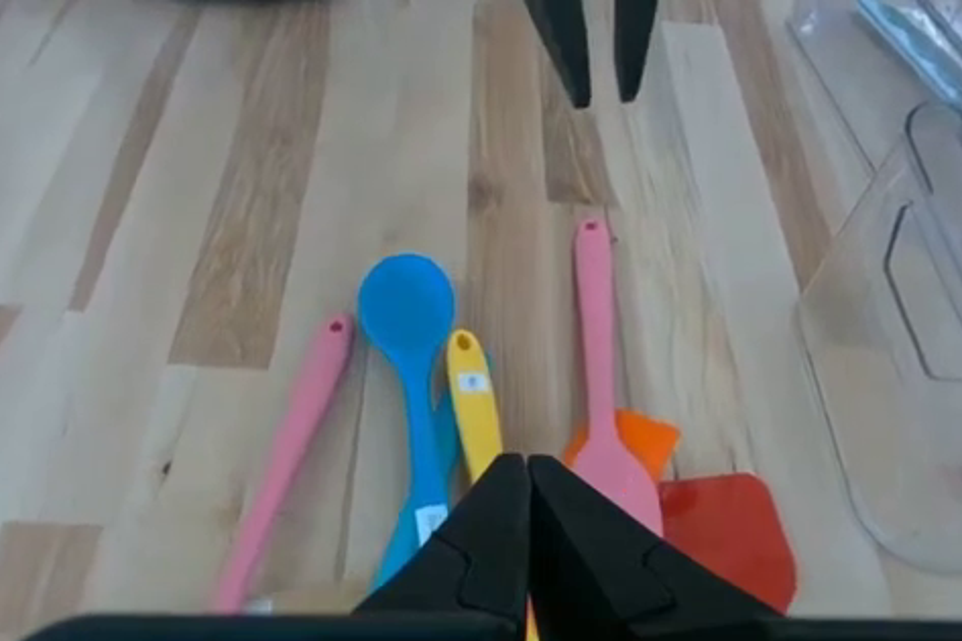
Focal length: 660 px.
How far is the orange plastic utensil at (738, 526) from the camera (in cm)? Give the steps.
Real size: about 5.7 cm
Opposite edges: (667, 482), (793, 561)
Apparent size = sqrt((793 - 667)^2 + (561 - 482)^2) = 149 px
Distance = focal length * real size / apparent size = 660 * 5.7 / 149 = 25.2 cm
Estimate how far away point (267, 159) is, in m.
0.366
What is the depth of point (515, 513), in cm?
8.0
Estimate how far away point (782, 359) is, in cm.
32.1
